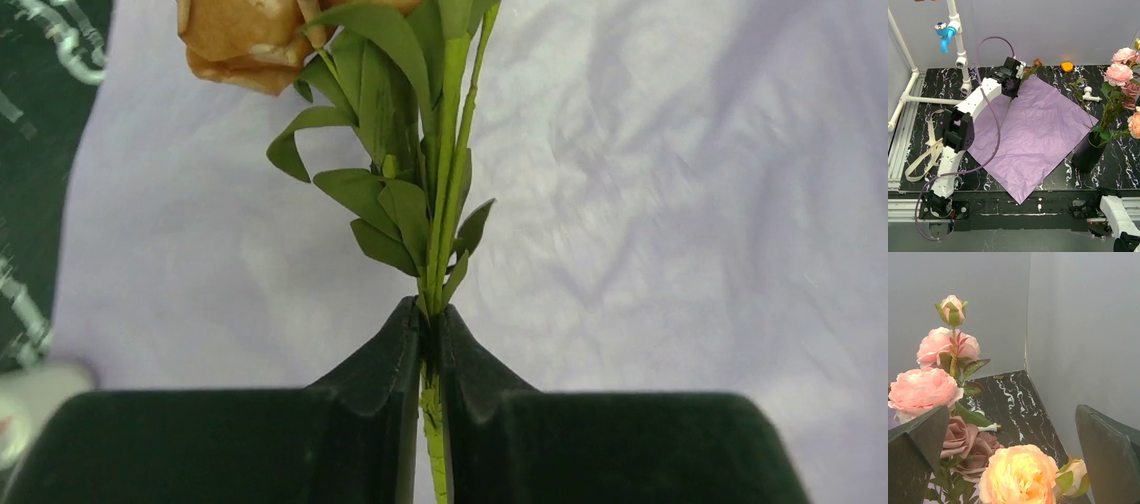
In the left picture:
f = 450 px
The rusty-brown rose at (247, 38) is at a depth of 4.8 inches.
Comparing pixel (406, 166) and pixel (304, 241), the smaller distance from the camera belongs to pixel (406, 166).
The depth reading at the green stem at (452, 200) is 5.5 inches.
